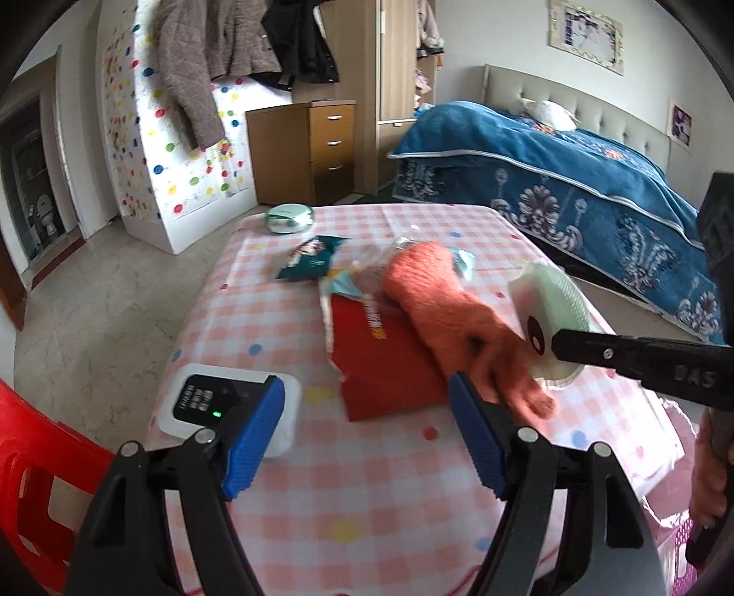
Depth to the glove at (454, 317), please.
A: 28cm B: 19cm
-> B: 19cm
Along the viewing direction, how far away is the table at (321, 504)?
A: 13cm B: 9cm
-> A: 13cm
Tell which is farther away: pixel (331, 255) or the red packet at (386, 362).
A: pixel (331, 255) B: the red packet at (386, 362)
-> A: pixel (331, 255)
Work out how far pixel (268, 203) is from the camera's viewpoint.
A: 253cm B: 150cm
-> B: 150cm
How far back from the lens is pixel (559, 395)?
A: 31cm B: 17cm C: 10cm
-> B: 17cm
